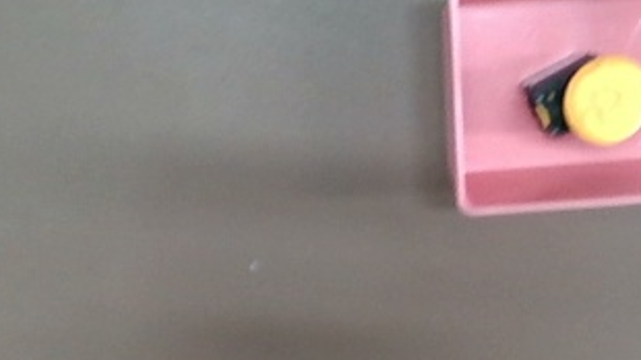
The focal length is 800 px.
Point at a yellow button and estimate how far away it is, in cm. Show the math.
Position in the image: (608, 94)
Opposite edges: (607, 56), (607, 143)
Size in pixels = 143 - 56 = 87 px
Physical size ≈ 3.8 cm
Depth = focal length * physical size / size in pixels = 800 * 3.8 / 87 = 34.9 cm
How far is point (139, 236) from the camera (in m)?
0.456
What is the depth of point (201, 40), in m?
0.426
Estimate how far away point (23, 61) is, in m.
0.428
